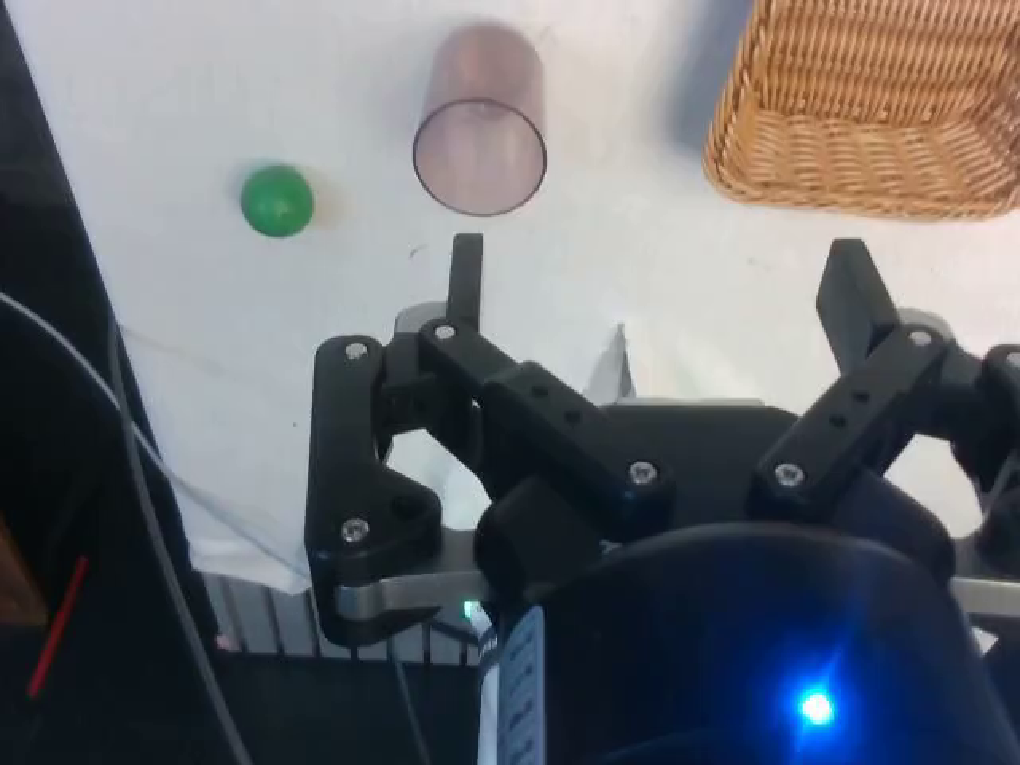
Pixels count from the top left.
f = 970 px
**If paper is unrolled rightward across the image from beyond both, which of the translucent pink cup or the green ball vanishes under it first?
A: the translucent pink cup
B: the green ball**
B

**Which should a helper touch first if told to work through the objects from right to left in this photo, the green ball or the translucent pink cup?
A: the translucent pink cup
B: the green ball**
A

